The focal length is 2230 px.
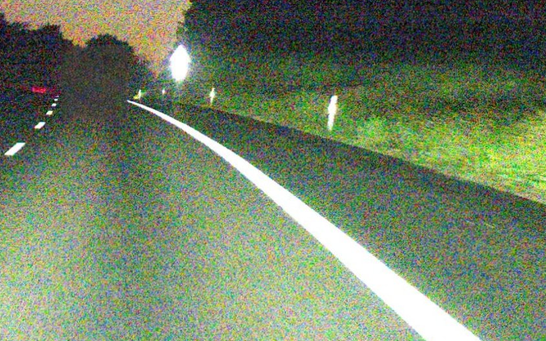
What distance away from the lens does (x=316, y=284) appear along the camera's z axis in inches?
625

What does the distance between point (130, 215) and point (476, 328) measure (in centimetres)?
994

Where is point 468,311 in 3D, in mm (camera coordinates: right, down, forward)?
(1248, 889, 14303)

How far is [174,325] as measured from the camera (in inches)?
520

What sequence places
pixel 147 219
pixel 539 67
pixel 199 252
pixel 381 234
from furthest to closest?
pixel 539 67 → pixel 147 219 → pixel 381 234 → pixel 199 252

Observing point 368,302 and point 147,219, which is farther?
point 147,219

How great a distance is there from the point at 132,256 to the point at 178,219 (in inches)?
166

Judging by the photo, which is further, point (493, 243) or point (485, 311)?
point (493, 243)

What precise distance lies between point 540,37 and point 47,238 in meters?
30.0

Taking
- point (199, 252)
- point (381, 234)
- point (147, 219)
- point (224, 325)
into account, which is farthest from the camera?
point (147, 219)

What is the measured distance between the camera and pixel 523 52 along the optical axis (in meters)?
51.2

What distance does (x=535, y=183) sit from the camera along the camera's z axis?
29.5 meters

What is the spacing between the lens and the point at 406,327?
13.3 metres

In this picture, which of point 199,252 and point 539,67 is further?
point 539,67

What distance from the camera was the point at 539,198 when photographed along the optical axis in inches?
1046

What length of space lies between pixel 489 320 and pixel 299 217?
9.36m

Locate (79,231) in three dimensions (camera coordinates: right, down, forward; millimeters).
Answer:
(-1789, 562, 20623)

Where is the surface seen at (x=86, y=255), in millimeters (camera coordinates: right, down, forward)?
(-1529, 693, 18184)

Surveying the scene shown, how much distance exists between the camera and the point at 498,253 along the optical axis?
1876 centimetres

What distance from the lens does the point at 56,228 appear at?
2087cm

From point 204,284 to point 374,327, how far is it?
249cm

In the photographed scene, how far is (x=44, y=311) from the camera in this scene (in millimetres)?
13885

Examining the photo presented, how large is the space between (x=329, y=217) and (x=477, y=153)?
1462 cm
